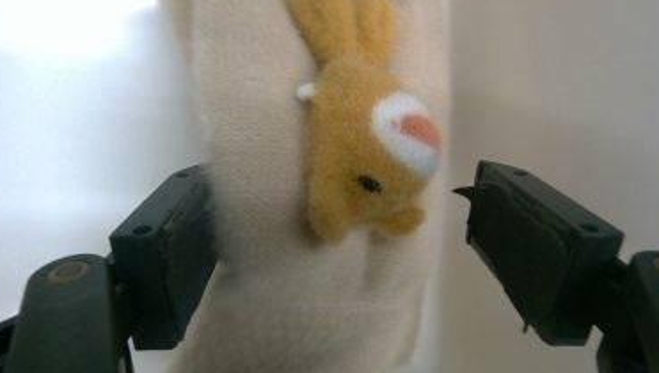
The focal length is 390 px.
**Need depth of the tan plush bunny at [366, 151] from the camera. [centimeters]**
8.7 cm

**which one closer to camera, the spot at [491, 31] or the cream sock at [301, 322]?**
The cream sock at [301, 322]

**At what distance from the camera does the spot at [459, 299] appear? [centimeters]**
17.6 cm

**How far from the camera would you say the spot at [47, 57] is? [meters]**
0.116 m

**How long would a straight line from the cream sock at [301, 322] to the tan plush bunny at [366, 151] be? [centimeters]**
4.4 cm

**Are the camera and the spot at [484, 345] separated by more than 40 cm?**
No

